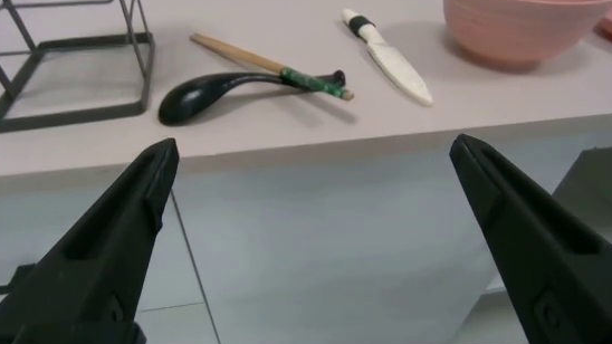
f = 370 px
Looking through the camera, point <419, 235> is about 15.7 inches away.
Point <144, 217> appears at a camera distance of 3.9 inches.
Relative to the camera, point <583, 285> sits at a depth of 2.9 inches.
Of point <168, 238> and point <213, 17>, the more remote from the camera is point <213, 17>.
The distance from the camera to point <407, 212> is 14.5 inches.
